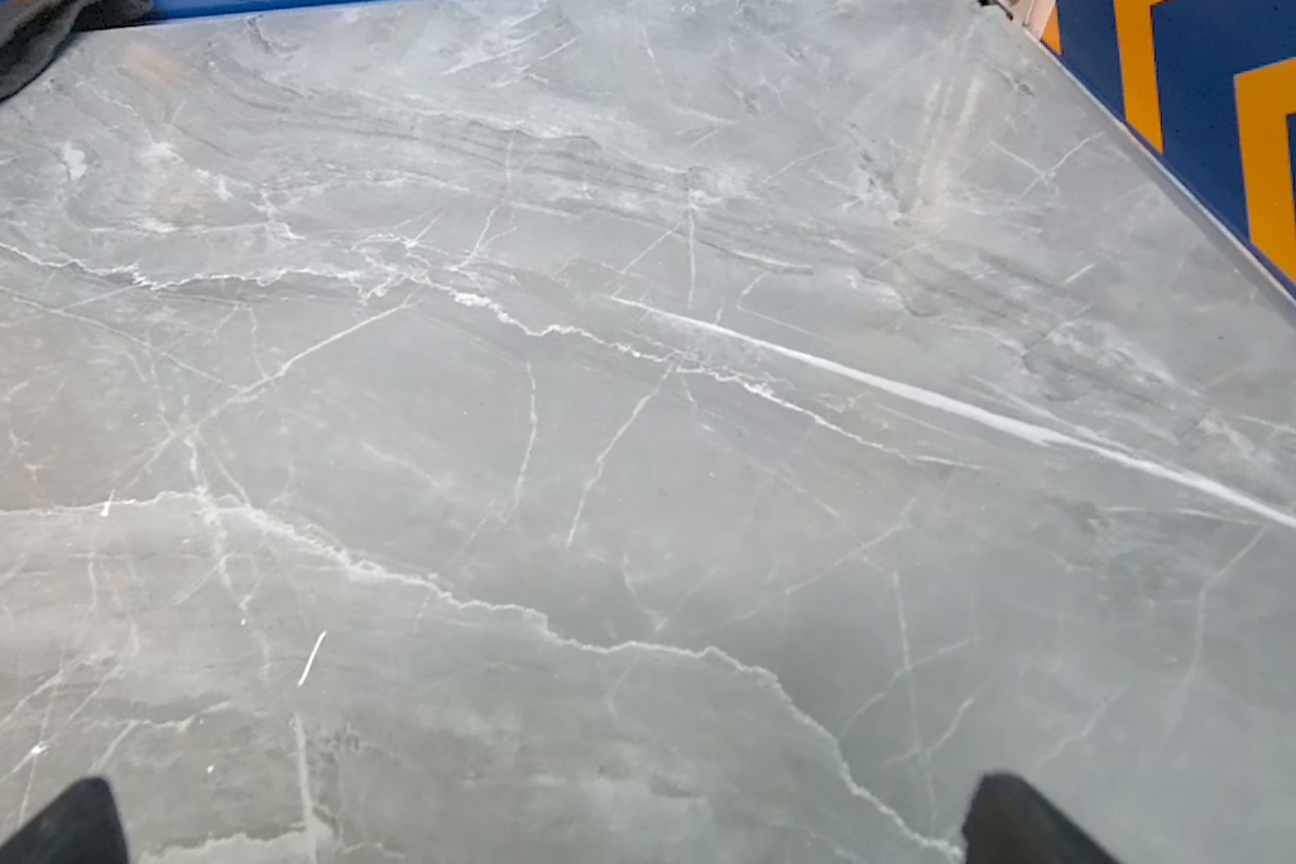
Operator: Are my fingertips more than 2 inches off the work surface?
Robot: Yes
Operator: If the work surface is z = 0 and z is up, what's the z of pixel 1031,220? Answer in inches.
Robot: ~0.0 inches
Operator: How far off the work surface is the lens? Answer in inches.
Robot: ~7.1 inches
